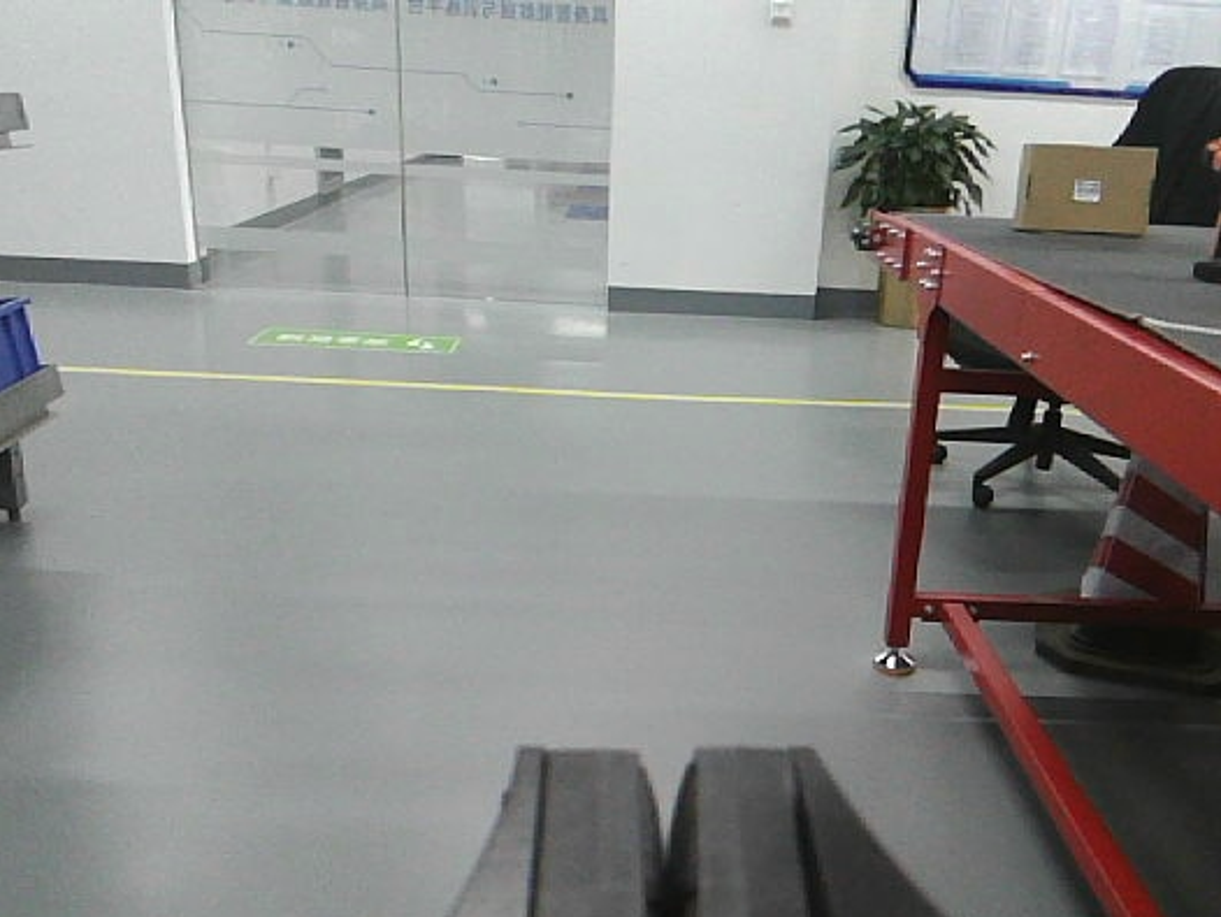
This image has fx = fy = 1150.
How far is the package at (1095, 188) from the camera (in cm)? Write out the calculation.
Physical size ≈ 24.0 cm
Edge pixels: (1019, 183), (1149, 192)
Size in the image = √((1149 - 1019)² + (192 - 183)²) = 130 px
Depth = focal length × physical size / size in the image = 1150 × 24.0 / 130 = 212.3 cm
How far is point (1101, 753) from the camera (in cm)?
191.4
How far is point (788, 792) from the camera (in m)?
0.10
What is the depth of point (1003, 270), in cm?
168.2
